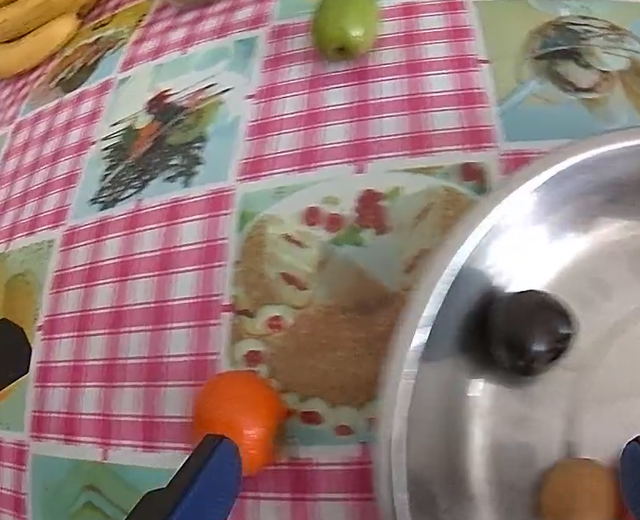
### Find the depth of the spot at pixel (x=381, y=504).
approx. 12.2 cm

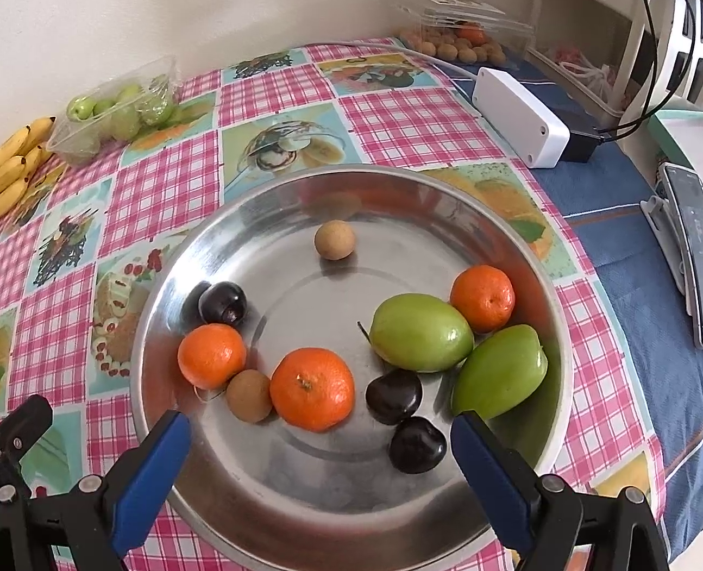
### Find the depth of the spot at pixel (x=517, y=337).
approx. 14.4 cm

